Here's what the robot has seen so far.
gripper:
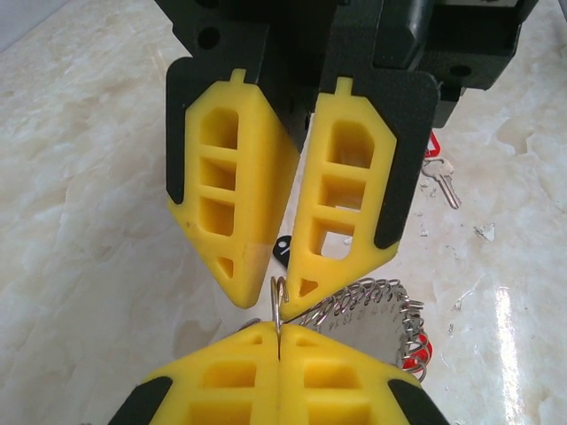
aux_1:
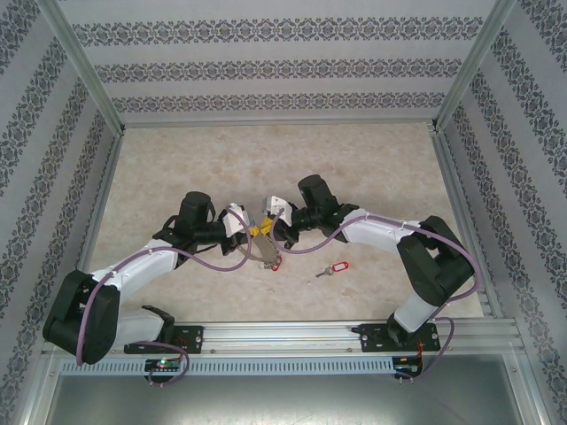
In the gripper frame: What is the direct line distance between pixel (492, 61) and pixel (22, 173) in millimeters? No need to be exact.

Around 382 mm, point to point.

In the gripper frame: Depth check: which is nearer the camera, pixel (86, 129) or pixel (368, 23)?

Pixel (368, 23) is closer to the camera.

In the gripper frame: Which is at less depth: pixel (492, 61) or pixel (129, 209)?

Pixel (492, 61) is closer to the camera.

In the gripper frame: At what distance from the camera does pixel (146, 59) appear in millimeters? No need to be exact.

432 mm, roughly.

